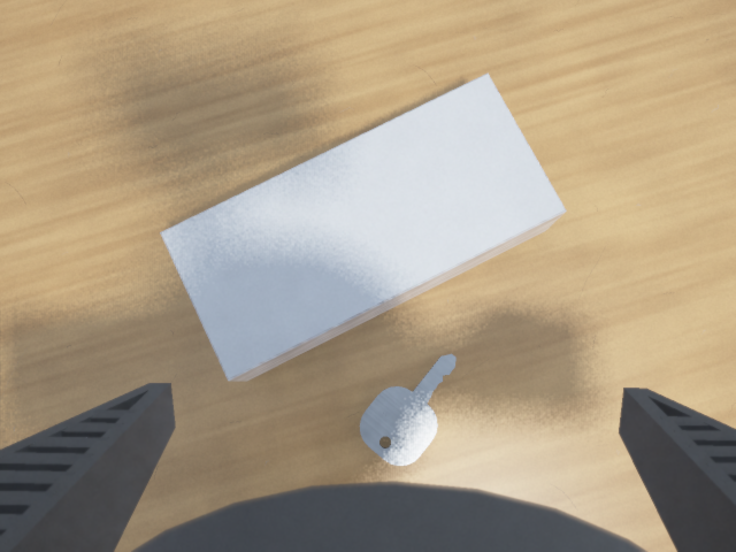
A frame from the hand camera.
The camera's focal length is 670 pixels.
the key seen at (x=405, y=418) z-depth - 22.6 centimeters
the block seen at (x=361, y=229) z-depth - 21.1 centimeters
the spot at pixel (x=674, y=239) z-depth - 23.7 centimeters
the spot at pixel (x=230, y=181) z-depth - 24.5 centimeters
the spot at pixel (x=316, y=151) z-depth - 24.6 centimeters
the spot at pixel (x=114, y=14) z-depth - 25.6 centimeters
